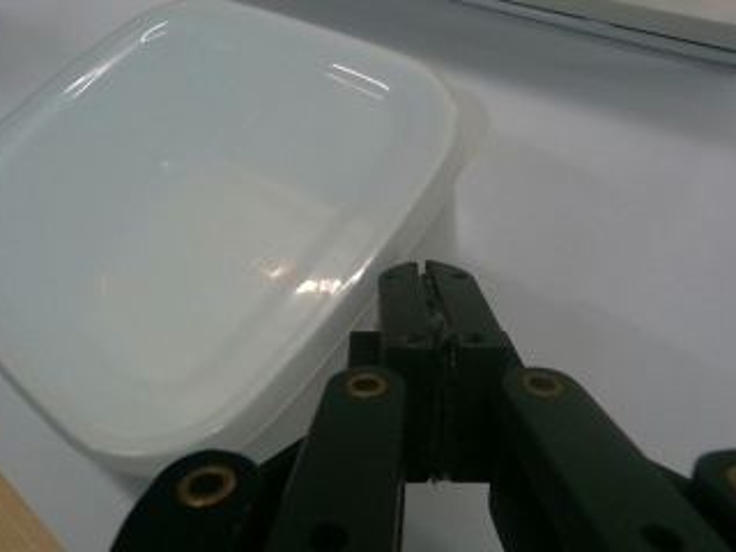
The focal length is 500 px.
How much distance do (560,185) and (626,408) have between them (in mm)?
79

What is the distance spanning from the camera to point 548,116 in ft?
0.624

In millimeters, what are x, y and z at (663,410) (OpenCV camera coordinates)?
(81, 37, 134)

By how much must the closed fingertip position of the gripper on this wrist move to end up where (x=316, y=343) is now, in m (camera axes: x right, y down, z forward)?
(-0.028, 0.016, 0.051)

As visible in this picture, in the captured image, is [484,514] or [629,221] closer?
[484,514]

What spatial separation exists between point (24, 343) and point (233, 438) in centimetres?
9.4

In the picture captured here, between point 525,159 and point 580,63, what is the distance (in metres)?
0.054

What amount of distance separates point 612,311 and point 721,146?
0.076 metres

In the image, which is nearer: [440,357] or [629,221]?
[440,357]

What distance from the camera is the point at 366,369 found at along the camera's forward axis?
0.248 feet

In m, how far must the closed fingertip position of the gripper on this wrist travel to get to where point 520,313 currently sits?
0.057

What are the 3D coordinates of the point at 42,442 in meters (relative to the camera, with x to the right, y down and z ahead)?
(-0.109, 0.056, 0.169)

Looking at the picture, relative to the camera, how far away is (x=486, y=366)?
0.077 meters

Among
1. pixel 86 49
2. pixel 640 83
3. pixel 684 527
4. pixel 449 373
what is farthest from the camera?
pixel 86 49

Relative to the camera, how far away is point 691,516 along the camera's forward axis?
4.6 centimetres

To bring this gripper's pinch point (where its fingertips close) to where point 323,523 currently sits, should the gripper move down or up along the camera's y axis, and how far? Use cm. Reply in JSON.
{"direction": "down", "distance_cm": 1.7}

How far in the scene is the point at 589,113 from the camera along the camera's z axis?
0.186 meters

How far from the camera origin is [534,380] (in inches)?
2.81

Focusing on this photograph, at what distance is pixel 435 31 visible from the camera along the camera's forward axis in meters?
0.227

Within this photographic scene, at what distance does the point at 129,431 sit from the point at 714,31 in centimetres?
24.4

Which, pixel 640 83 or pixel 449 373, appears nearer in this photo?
pixel 449 373

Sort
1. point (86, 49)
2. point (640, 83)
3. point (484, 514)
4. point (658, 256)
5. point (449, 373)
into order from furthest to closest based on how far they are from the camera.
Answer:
1. point (86, 49)
2. point (640, 83)
3. point (658, 256)
4. point (484, 514)
5. point (449, 373)

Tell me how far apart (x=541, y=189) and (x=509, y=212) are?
15 millimetres

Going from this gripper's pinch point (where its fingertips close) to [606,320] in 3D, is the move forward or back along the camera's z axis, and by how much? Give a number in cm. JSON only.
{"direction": "forward", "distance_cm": 3.6}

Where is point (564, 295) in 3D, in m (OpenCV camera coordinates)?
(0.062, 0.006, 0.155)

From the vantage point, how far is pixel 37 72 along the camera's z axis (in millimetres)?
280

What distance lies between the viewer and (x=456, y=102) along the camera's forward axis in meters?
0.204
